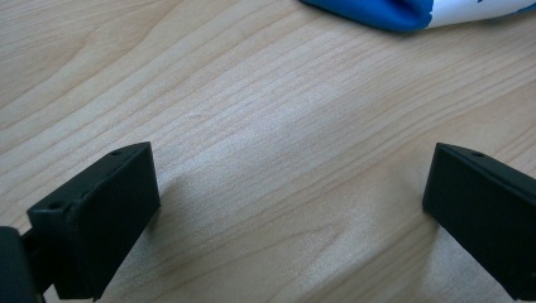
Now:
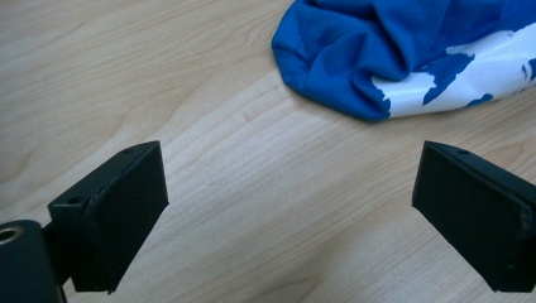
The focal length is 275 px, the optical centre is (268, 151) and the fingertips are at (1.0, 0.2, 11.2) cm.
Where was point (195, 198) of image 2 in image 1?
[179, 129]
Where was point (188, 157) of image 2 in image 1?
[169, 81]
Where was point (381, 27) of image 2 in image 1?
out of view
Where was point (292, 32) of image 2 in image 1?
out of view
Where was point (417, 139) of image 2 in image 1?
[463, 55]
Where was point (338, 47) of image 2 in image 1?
out of view
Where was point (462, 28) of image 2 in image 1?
out of view
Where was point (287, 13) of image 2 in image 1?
out of view
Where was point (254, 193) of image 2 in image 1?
[256, 122]
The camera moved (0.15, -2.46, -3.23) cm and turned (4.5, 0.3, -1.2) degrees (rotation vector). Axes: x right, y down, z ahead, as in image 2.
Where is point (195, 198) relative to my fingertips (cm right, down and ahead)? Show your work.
Match in image 1: (179, 129)
Lens distortion: small
With the camera's turn undone = (179, 129) rotated by (-4.5, -0.3, 1.2) degrees = (178, 149)
Shift in y = 149 - 198 = -49 px
Pixels from centre = 149 - 151 = -2 px
Depth = (focal length × move down - pixels from centre × move ahead) / shift = (275 × (-2.46) - (-2) × (-3.23)) / (-49) = (-676.5 - 6.46) / (-49) = -682.96 / (-49) = 13.9 cm
Right of the camera = (x - centre x) × depth / focal length = (195 - 268) × 13.9 / 275 = -3.7 cm
Down from the camera = (y - centre y) × depth / focal length = (198 - 151) × 13.9 / 275 = 2.4 cm
Offset = (right, down, depth) - fingertips = (-3.7, 2.4, 13.9) - (1.0, 0.2, 11.2) = (-4.7, 2.2, 2.7) cm
Would the fingertips close on that exact spot? no
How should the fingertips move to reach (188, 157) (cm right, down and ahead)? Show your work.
Match in image 1: (169, 81)
Lens distortion: small
With the camera's turn undone = (169, 81) rotated by (-4.5, -0.3, 1.2) degrees = (170, 101)
Shift in y = 101 - 157 = -56 px
Pixels from centre = 101 - 151 = -50 px
Depth = (focal length × move down - pixels from centre × move ahead) / shift = (275 × (-2.46) - (-50) × (-3.23)) / (-56) = (-676.5 - 161.5) / (-56) = -838 / (-56) = 15.0 cm
Right of the camera = (x - centre x) × depth / focal length = (188 - 268) × 15.0 / 275 = -4.4 cm
Down from the camera = (y - centre y) × depth / focal length = (157 - 151) × 15.0 / 275 = 0.3 cm
Offset = (right, down, depth) - fingertips = (-4.4, 0.3, 15.0) - (1.0, 0.2, 11.2) = (-5.4, 0.1, 3.8) cm
Would the fingertips close on that exact spot? no
